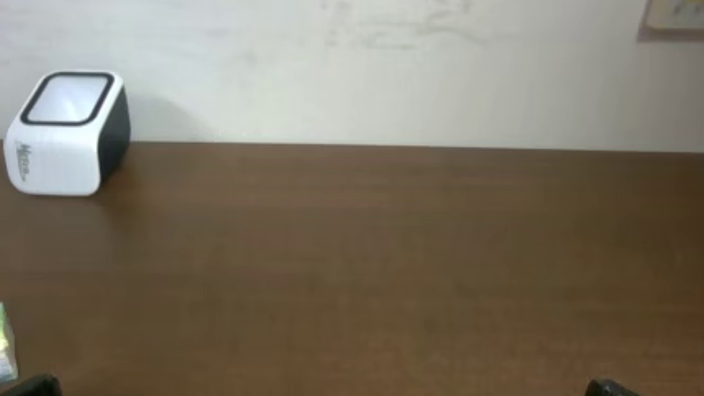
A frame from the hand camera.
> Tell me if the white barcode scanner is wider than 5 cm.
Yes.
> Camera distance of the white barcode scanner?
About 48.6 cm.
